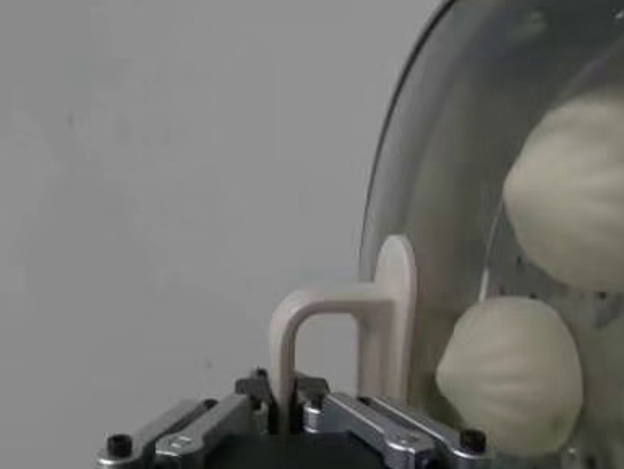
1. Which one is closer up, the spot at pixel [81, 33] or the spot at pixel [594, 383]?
the spot at pixel [594, 383]
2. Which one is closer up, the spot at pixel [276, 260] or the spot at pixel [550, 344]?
the spot at pixel [550, 344]
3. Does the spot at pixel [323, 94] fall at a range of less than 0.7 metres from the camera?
yes
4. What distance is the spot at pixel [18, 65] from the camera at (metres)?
around 0.466 metres
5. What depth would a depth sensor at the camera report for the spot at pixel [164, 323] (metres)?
around 0.490 metres
